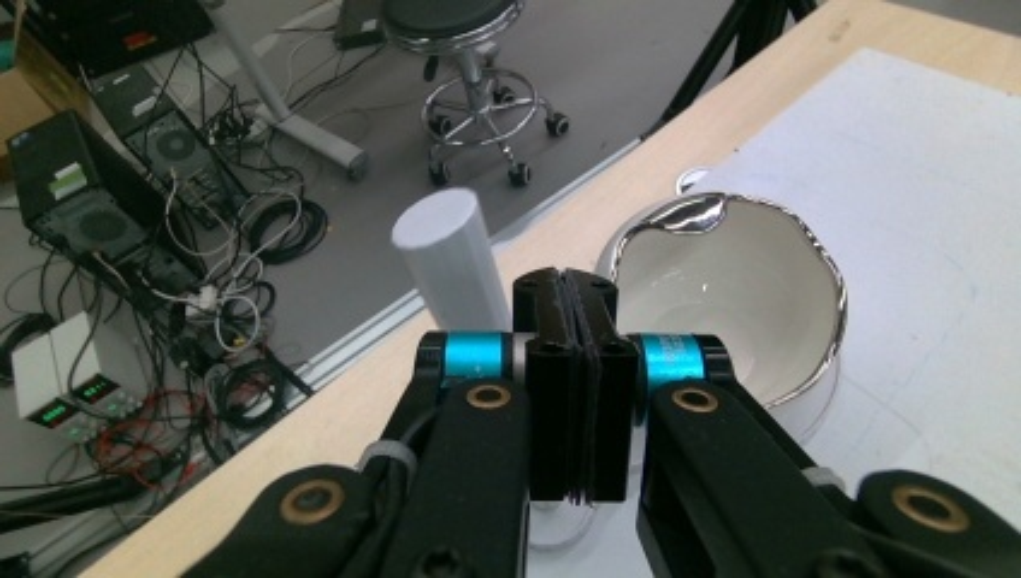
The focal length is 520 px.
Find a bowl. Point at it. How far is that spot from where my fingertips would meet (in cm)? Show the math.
Where the fingertips would meet: pixel (555, 323), depth ≈ 11.4 cm
Bowl: pixel (723, 299), depth ≈ 33.6 cm
Ahead = object depth - fingertip depth = 33.6 - 11.4 = 22.2 cm
Right of the fingertips ≈ 12.7 cm
Down from the fingertips ≈ -0.1 cm
Straight-line distance = √(ahead² + right² + down²) = √(22.2² + 12.7² + (-0.1)²) = 25.6 cm
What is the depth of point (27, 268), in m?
1.581
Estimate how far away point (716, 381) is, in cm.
8.3
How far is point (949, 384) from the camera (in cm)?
32.1
